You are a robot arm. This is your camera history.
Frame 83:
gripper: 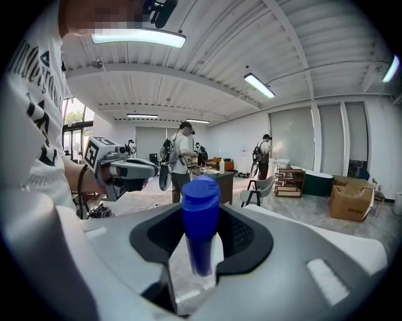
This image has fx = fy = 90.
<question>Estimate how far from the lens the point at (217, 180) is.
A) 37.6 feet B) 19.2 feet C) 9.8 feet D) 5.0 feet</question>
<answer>D</answer>
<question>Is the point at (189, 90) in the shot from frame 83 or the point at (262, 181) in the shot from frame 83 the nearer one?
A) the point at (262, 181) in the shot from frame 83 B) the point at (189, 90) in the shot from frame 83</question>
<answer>A</answer>
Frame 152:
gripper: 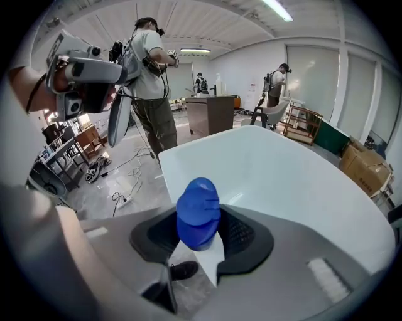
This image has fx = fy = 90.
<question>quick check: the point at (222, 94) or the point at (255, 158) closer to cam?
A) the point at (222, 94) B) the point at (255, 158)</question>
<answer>B</answer>
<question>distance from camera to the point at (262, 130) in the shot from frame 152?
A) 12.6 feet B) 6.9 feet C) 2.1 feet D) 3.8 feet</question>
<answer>C</answer>
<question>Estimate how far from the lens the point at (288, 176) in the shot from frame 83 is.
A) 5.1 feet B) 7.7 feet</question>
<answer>B</answer>
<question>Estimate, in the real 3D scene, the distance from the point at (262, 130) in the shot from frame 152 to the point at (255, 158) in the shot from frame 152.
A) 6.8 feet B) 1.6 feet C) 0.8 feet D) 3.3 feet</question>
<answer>C</answer>
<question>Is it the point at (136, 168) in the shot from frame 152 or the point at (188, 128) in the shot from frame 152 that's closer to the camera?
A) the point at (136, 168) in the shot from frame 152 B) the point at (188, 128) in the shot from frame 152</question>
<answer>A</answer>
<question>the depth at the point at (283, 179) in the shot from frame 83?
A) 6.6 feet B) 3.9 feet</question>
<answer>A</answer>
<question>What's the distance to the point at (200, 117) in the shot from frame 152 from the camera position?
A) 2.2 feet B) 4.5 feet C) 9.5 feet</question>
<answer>B</answer>
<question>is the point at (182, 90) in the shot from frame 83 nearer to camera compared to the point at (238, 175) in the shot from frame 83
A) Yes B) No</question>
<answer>A</answer>
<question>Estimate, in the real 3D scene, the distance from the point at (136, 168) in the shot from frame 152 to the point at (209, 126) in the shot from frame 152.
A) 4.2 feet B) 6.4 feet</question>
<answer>A</answer>
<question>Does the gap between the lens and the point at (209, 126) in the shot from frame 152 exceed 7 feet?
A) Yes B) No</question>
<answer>B</answer>
